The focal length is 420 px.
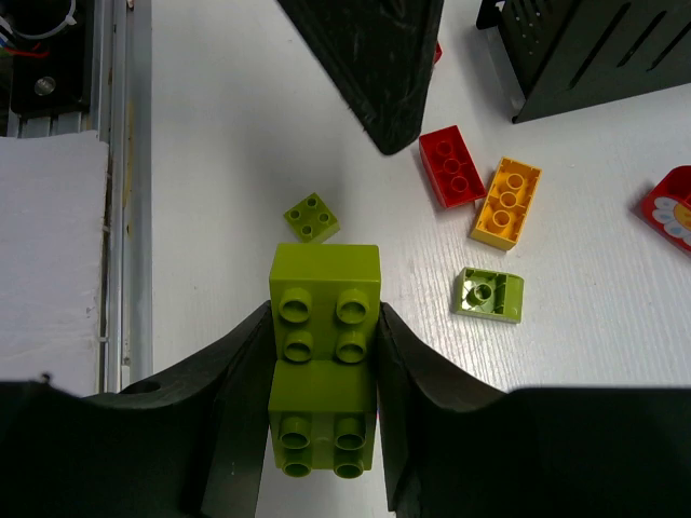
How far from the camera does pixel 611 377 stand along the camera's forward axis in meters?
0.30

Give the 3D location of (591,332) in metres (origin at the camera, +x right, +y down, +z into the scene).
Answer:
(0.180, 0.050, 0.308)

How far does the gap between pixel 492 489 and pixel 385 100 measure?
0.329ft

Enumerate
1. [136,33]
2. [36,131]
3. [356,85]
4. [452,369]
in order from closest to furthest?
1. [452,369]
2. [356,85]
3. [36,131]
4. [136,33]

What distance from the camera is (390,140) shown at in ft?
0.40

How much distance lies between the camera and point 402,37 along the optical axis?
0.359ft

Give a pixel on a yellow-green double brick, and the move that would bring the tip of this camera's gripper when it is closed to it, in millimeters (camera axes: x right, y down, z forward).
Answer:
(324, 356), offset (0, 12, -18)

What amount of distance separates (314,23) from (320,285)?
0.07 m

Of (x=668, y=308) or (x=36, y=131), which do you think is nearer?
(x=668, y=308)

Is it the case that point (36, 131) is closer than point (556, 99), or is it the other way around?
point (556, 99)

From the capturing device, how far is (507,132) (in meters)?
0.35

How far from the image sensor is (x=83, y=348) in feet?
1.07

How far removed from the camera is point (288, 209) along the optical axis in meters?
0.35

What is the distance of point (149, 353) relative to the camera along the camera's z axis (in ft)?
1.10

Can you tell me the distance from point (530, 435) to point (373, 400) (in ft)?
0.31

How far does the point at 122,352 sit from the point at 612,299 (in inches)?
15.28

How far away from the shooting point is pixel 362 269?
12.3 cm

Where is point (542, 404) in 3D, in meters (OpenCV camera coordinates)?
(0.016, 0.011, 0.033)
